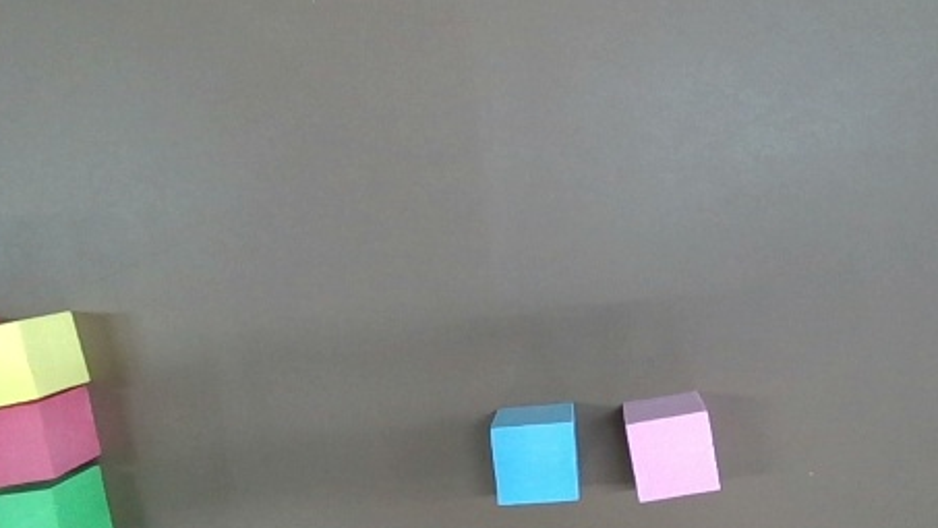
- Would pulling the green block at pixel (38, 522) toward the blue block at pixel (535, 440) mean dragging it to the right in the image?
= yes
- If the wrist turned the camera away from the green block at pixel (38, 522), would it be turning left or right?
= right
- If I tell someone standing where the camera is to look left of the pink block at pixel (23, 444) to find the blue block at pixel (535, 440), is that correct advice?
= no
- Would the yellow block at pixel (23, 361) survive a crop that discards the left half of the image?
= no
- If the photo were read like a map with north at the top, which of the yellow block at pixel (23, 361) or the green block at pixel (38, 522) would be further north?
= the yellow block
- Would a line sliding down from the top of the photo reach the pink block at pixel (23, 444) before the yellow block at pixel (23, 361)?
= no
